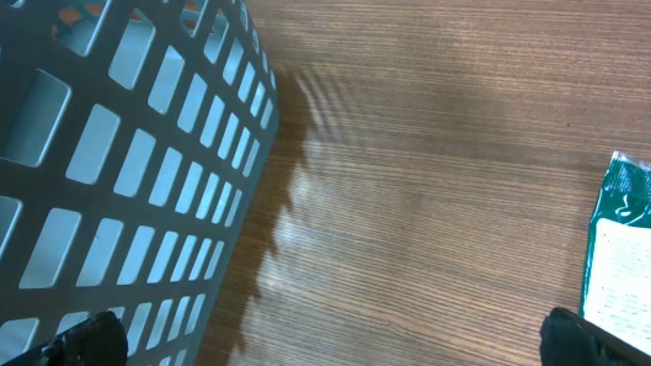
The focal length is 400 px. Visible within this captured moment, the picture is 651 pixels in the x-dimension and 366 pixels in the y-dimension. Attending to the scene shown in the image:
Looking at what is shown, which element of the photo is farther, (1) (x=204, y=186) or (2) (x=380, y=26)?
(2) (x=380, y=26)

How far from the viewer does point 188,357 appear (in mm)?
286

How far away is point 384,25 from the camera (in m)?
0.345

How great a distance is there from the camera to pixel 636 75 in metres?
0.283

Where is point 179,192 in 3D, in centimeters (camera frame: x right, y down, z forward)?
(-8.3, 0.6, 22.8)

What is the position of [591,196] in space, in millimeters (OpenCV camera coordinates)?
(184, 9, 270)

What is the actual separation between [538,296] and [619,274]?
0.050 meters

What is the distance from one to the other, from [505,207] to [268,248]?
0.180 meters

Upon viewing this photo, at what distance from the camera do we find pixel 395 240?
29.4 centimetres

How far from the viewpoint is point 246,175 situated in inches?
12.22

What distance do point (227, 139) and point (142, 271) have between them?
0.102 meters

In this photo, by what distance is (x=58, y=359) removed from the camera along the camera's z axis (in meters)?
0.070

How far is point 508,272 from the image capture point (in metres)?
0.270

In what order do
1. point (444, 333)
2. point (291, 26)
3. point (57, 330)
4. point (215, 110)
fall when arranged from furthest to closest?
point (291, 26) > point (444, 333) > point (215, 110) > point (57, 330)

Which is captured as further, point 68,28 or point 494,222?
point 68,28

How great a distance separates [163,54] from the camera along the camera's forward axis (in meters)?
0.185

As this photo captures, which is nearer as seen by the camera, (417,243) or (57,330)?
(57,330)

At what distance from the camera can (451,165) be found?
0.981 ft

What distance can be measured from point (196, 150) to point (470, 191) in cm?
19.2

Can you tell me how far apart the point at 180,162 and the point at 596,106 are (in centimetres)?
28.7

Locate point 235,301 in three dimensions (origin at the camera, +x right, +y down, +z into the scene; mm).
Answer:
(-70, 92, 312)

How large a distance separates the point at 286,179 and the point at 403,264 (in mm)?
115

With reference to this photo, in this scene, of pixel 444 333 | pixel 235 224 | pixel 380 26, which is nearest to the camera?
pixel 444 333
